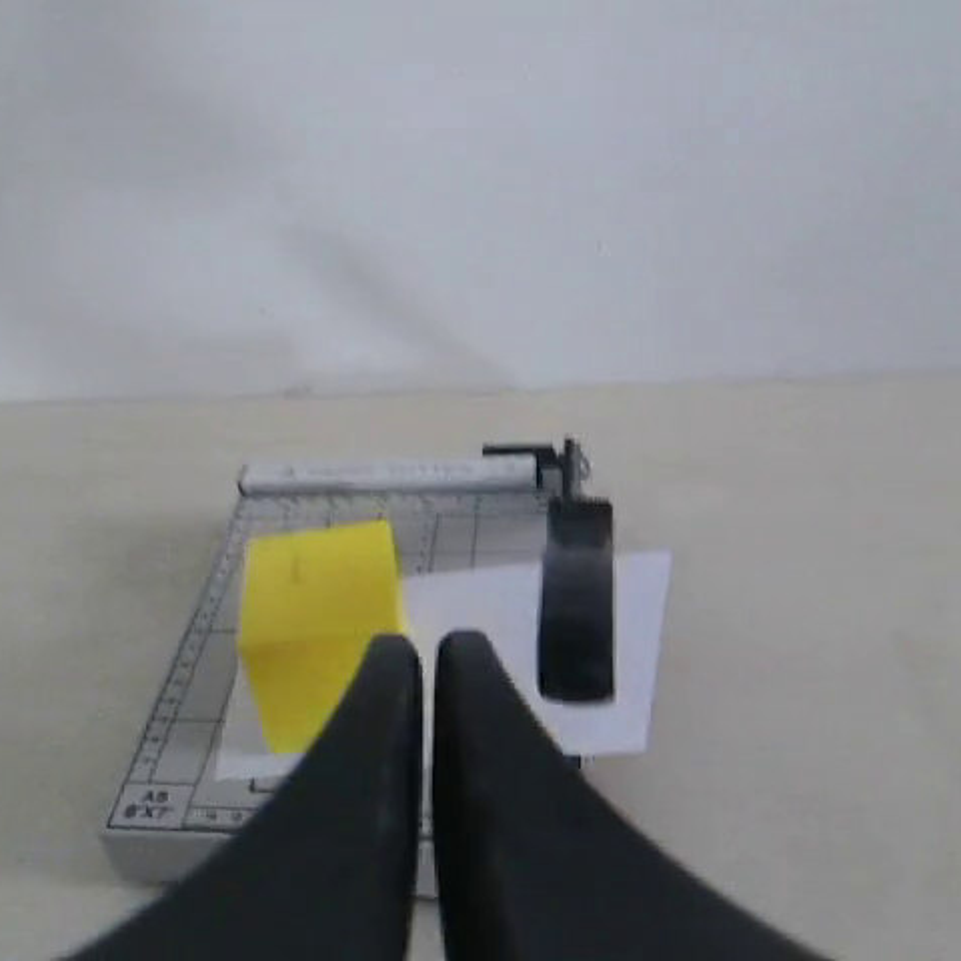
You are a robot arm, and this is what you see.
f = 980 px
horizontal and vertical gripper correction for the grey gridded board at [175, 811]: 9 cm left, 19 cm down
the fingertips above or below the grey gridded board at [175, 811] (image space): above
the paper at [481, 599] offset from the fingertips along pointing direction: 29 cm
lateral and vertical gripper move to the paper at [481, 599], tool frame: 3 cm right, 15 cm down
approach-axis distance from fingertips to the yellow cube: 23 cm
